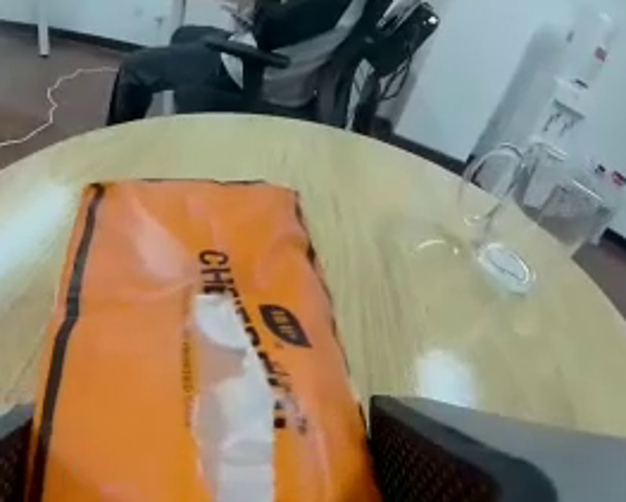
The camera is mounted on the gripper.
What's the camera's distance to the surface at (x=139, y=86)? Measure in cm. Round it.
103 cm
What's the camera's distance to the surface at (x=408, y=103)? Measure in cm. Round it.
222 cm
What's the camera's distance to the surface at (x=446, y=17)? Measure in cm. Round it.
186 cm
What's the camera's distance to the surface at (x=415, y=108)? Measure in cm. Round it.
224 cm
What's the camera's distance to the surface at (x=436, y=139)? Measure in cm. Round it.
236 cm
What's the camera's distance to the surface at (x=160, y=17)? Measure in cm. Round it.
205 cm
